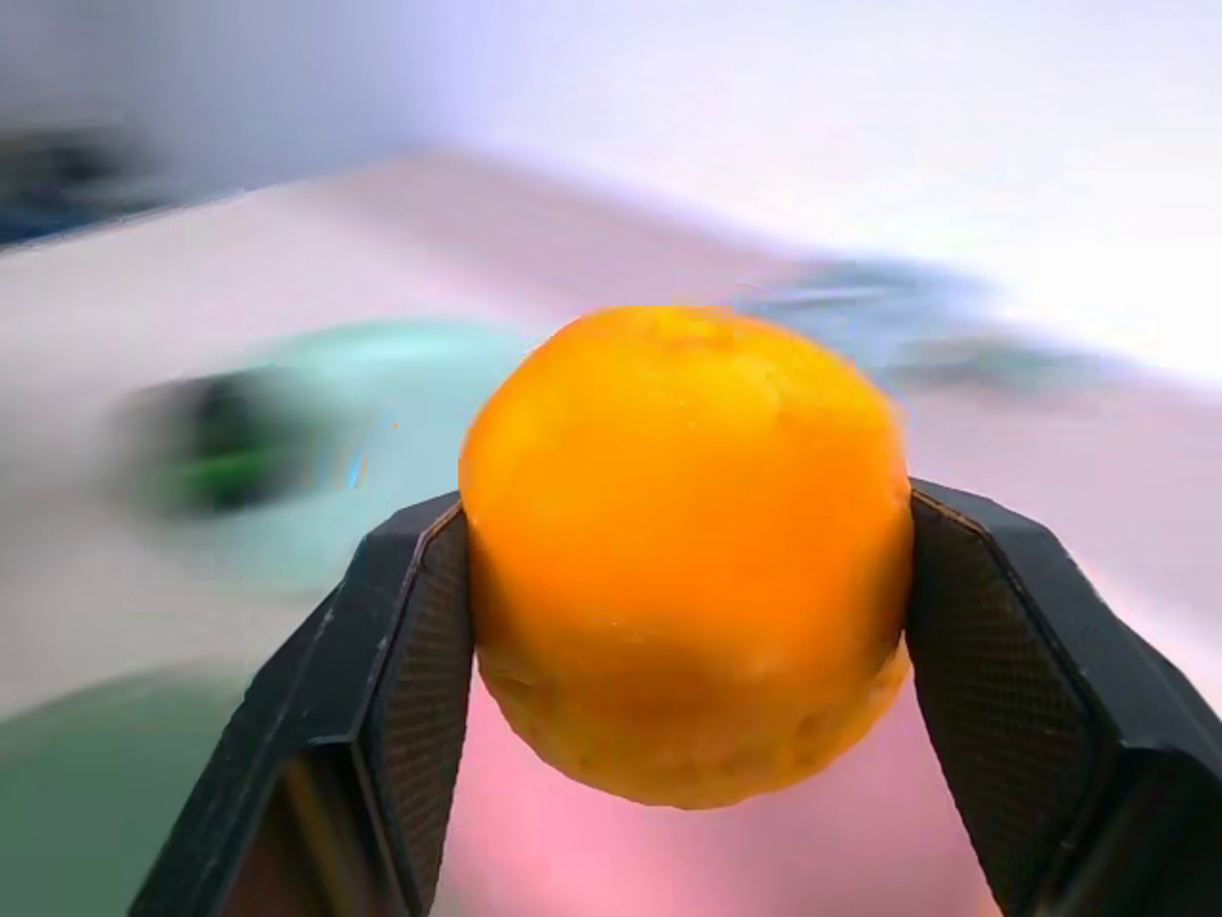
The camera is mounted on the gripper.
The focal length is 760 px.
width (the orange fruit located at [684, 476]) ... 2.0 in
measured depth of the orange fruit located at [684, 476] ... 3.1 in
